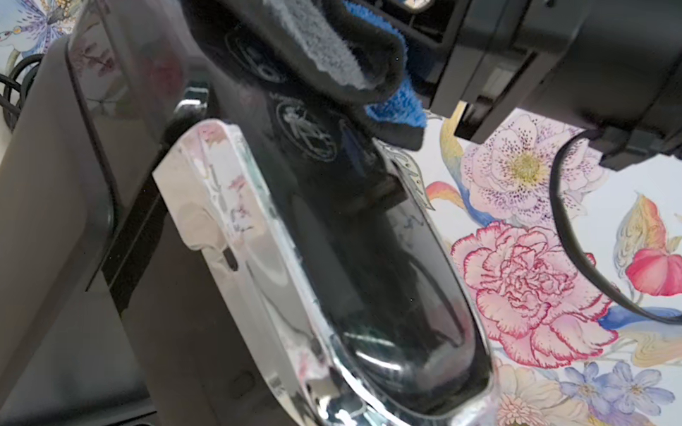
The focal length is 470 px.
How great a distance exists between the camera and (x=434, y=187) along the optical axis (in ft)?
1.954

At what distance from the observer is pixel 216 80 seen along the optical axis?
13.3 cm

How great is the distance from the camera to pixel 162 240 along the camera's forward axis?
0.135m

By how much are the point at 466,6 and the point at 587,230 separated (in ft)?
1.378

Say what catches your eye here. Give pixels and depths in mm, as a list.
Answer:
- black hem (376,88): 170 mm

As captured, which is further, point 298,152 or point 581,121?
point 581,121

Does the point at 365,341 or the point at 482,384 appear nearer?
the point at 365,341

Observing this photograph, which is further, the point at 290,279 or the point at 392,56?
the point at 392,56

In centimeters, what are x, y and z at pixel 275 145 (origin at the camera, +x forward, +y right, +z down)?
(13.5, -1.9, -1.7)

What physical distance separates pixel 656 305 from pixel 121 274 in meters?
0.510

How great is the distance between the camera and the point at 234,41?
151 mm

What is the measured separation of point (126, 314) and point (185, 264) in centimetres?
3.9

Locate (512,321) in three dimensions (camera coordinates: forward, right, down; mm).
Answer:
(565, 173, 112)

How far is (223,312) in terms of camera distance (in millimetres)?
125

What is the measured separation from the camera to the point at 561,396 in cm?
54.8

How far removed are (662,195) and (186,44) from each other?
0.492 m

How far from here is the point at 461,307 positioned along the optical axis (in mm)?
160

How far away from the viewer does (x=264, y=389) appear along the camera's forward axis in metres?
0.119
